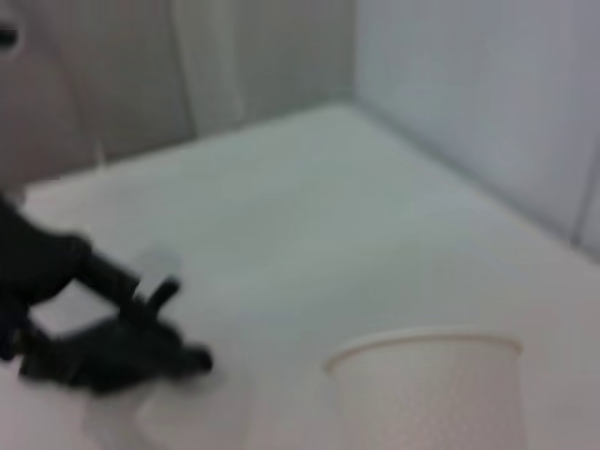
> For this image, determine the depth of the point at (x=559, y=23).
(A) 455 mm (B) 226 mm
A
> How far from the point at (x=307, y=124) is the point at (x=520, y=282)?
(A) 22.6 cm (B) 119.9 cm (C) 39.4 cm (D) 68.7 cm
C
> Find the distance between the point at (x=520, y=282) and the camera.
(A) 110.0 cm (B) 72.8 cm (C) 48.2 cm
C
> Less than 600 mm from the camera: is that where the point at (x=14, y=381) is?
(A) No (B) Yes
B
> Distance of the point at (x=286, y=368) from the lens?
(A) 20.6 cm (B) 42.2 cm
B
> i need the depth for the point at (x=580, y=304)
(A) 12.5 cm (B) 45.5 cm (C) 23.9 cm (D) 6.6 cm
B
